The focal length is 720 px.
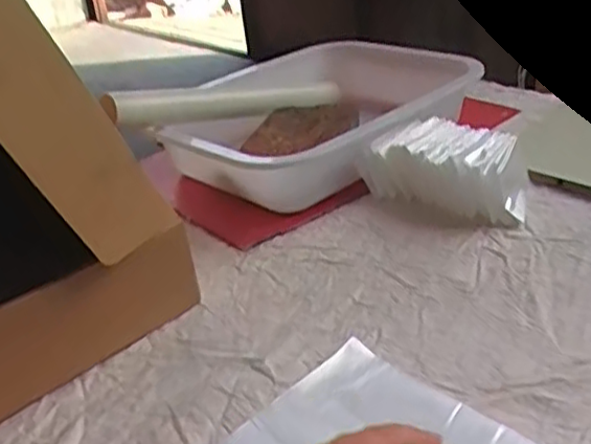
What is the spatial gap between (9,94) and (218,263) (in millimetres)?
286

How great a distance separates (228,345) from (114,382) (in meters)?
0.092

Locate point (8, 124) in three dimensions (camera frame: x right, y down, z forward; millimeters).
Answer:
(-178, -61, 456)

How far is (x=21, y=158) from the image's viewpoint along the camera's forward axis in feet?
1.571

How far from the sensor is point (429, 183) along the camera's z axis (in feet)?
2.436

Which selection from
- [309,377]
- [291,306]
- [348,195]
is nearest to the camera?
[309,377]

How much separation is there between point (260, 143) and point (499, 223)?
0.957 ft

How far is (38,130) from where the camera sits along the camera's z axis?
1.579ft

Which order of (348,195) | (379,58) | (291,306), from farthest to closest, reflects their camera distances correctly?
(379,58), (348,195), (291,306)

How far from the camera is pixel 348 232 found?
719 millimetres

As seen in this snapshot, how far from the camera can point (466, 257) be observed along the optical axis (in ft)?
2.176

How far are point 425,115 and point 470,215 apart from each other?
147 millimetres

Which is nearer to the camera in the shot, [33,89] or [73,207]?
[33,89]

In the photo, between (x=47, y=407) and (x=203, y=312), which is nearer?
(x=47, y=407)

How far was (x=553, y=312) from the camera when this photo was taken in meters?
0.587

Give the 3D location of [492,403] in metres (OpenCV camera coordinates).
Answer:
(0.139, 0.128, 0.505)

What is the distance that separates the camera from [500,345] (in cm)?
55.5

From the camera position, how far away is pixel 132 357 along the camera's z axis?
0.587 m

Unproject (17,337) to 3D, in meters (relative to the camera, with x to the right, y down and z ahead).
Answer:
(-0.210, 0.087, 0.553)

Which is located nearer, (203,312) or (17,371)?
(17,371)

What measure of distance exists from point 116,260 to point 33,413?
12.7cm

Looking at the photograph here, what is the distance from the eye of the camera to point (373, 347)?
56.9 cm

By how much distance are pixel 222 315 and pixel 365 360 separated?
15.1 centimetres
